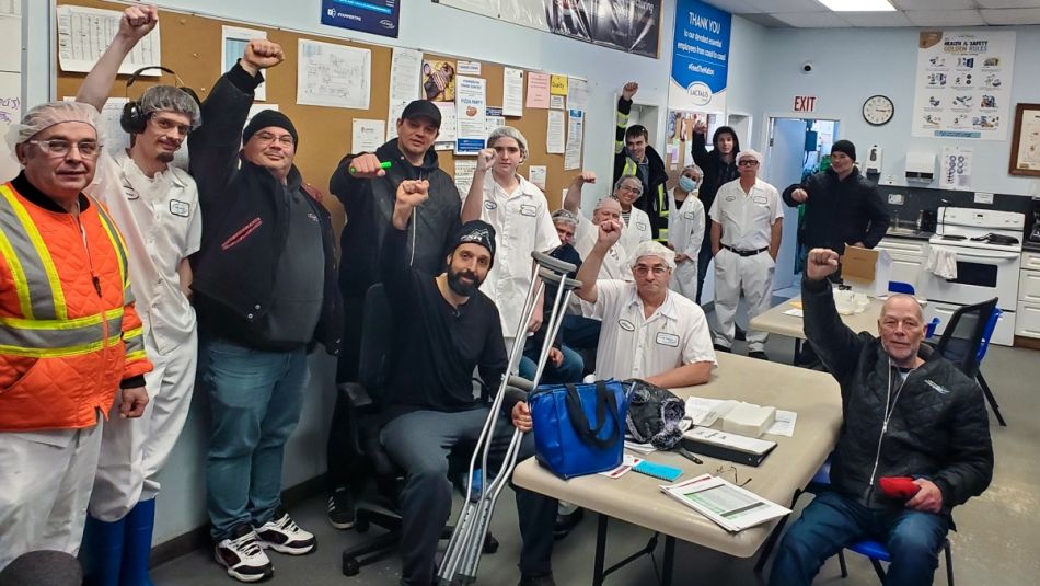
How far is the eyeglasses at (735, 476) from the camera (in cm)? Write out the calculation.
Edges: (718, 467), (750, 482)
Actual size ≈ 10.3 cm
Apparent size = sqrt((750 - 718)^2 + (482 - 467)^2) = 35 px
Focal length ≈ 840 px
Depth = focal length * actual size / apparent size = 840 * 10.3 / 35 = 247.2 cm
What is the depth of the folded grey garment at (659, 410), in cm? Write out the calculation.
Edges: (655, 385), (655, 447)
Actual size ≈ 19.6 cm
Apparent size = 447 - 385 = 62 px
Depth = focal length * actual size / apparent size = 840 * 19.6 / 62 = 265.5 cm
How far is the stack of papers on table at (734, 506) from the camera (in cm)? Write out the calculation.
Edges: (661, 486), (791, 511)
Actual size ≈ 34.7 cm
Apparent size = sqrt((791 - 661)^2 + (511 - 486)^2) = 132 px
Depth = focal length * actual size / apparent size = 840 * 34.7 / 132 = 220.8 cm
